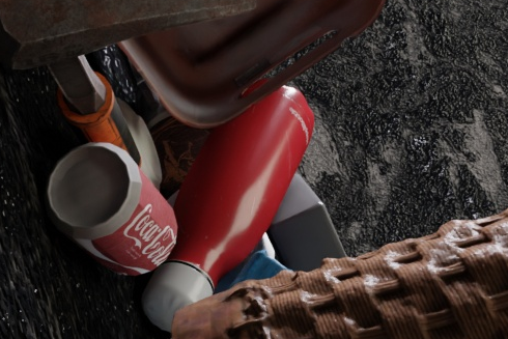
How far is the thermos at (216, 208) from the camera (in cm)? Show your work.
Edge pixels: (289, 85), (160, 329)
Physical size parallel to the image plane ≈ 20.5 cm
Apparent size = √((289 - 160)² + (329 - 85)²) = 276 px
Focal length ≈ 950 px
Depth = focal length · physical size / apparent size = 950 · 20.5 / 276 = 70.6 cm
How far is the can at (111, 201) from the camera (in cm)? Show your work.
Edge pixels: (64, 156), (157, 267)
Physical size parallel to the image plane ≈ 8.1 cm
Apparent size = √((157 - 64)² + (267 - 156)²) = 145 px
Depth = focal length · physical size / apparent size = 950 · 8.1 / 145 = 53.1 cm
